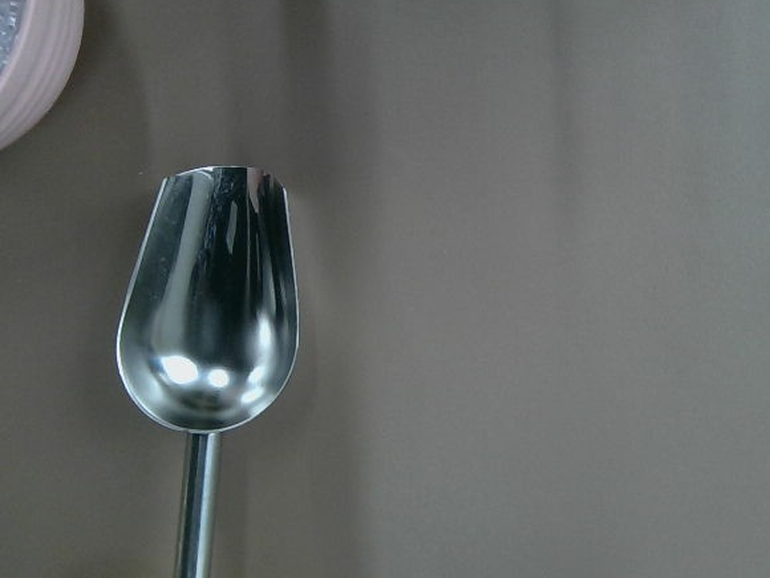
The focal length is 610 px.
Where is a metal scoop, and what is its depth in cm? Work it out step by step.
Pixel: (213, 318)
Opposite edges: (117, 364), (272, 402)
Span in the image = √((272 - 117)² + (402 - 364)²) = 160 px
Real span ≈ 8.6 cm
Depth = focal length × real span / span in the image = 610 × 8.6 / 160 = 32.8 cm
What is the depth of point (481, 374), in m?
0.369
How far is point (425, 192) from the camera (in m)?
0.361
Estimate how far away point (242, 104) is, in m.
0.359
